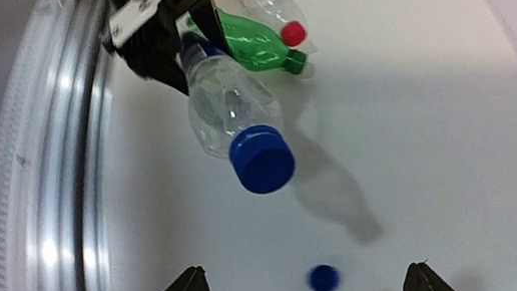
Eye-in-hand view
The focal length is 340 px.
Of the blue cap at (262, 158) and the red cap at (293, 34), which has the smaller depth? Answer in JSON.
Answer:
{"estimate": "blue cap"}
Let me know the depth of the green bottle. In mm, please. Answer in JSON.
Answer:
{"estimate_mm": 415}
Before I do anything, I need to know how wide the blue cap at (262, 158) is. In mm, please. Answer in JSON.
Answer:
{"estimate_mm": 27}
